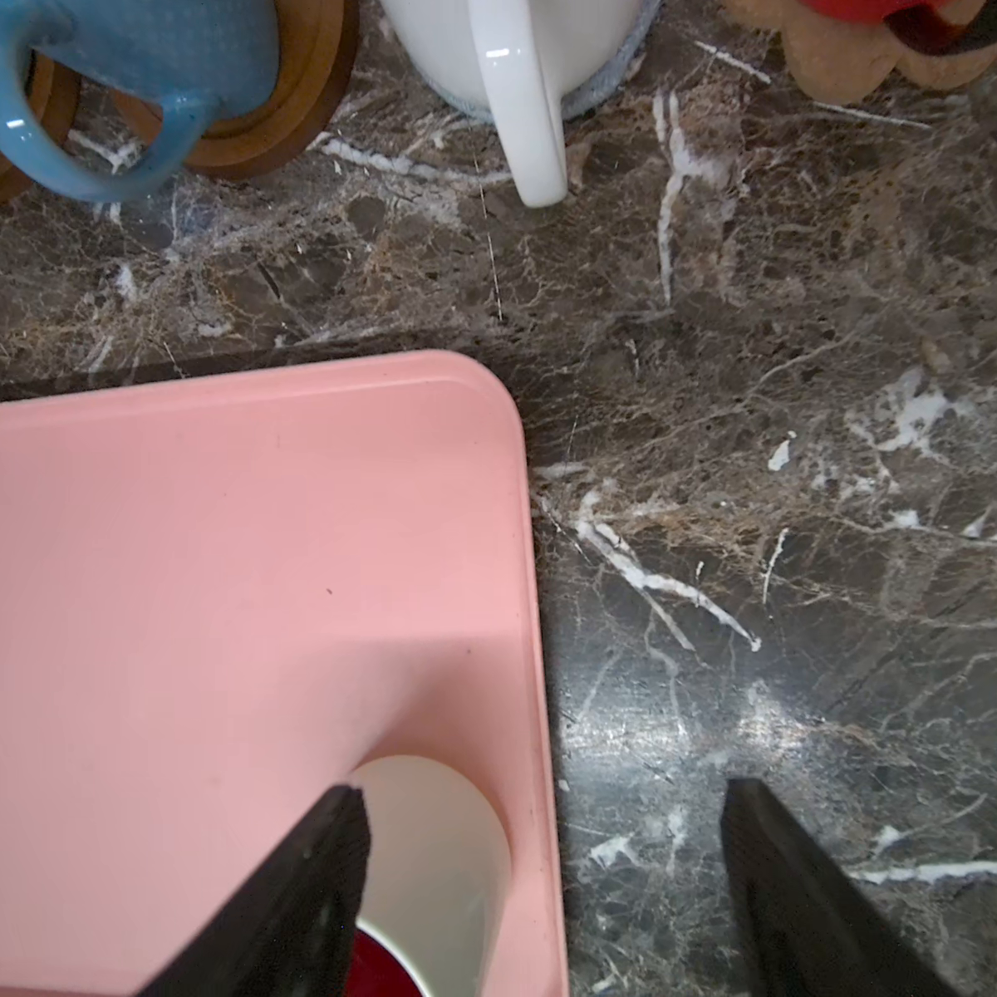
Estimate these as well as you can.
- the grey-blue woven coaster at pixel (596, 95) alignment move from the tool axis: Right: 2.1 cm, up: 11.7 cm.
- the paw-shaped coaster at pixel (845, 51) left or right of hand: Right.
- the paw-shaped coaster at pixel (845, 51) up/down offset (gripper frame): Up: 12.8 cm.
